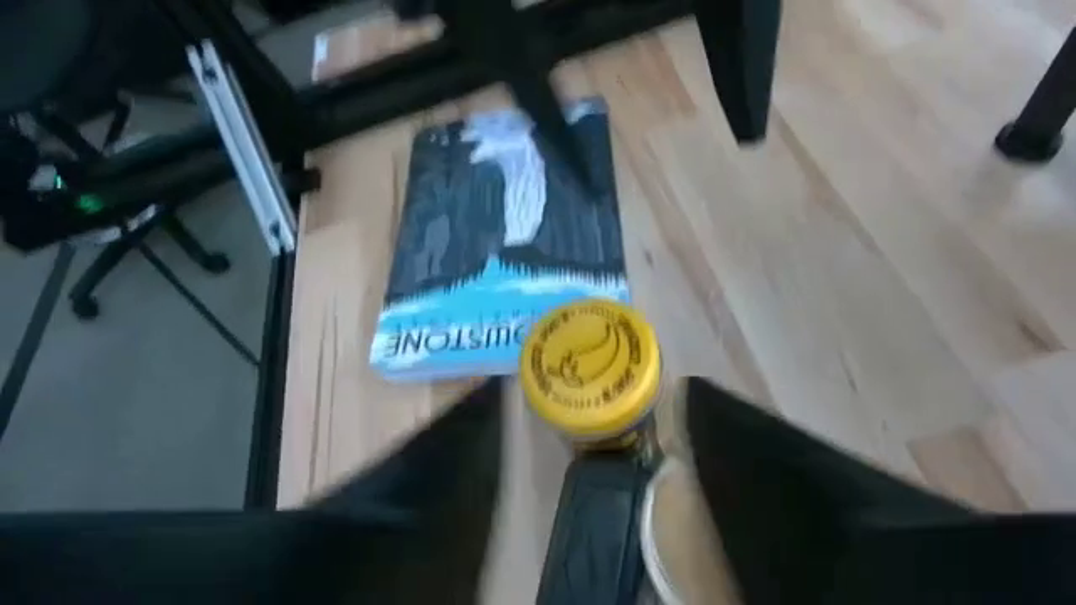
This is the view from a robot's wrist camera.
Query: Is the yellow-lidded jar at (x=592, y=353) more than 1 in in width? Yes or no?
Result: yes
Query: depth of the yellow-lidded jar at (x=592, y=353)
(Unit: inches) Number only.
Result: 7.2
